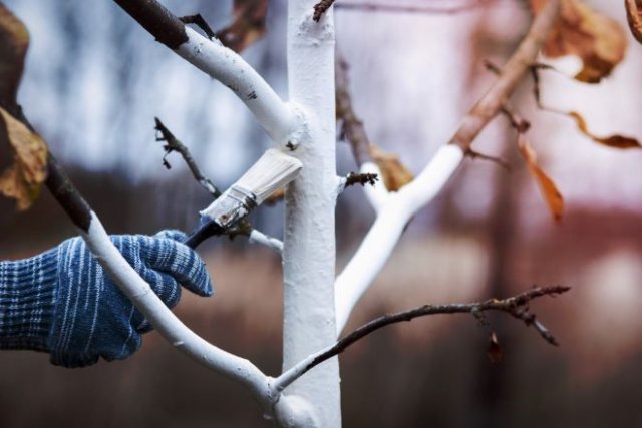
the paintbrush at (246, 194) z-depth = 119 cm
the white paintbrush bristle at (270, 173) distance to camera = 122 cm
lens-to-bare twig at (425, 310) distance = 109 cm
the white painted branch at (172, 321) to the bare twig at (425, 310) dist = 23 cm
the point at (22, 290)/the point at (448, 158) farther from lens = the point at (448, 158)
